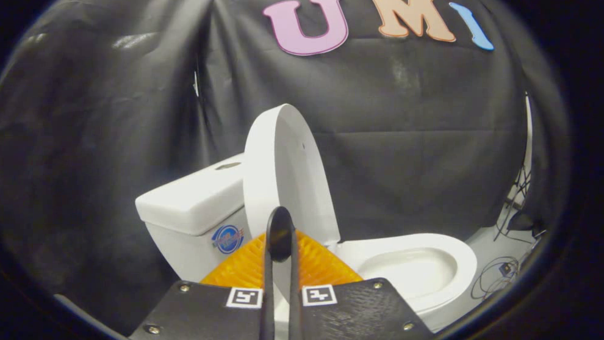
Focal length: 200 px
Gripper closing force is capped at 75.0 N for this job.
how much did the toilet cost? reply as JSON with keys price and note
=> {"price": null, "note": "can't tell the price from a photo"}
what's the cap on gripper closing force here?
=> The gripper closing force is capped at 75.0 N.
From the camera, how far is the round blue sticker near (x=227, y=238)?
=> The depth of the round blue sticker near (x=227, y=238) is 19.9 cm.
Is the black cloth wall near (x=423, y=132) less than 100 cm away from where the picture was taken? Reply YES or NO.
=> YES
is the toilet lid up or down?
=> Up.
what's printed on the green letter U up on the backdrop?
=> The U is pink/purple, not green.
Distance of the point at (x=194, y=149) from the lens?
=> The point at (x=194, y=149) appears at a camera distance of 52.7 cm.
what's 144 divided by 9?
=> 144 divided by 9 is 16.
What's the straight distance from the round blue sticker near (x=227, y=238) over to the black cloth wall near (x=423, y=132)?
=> The straight-line distance between the round blue sticker near (x=227, y=238) and the black cloth wall near (x=423, y=132) is 69.9 cm.
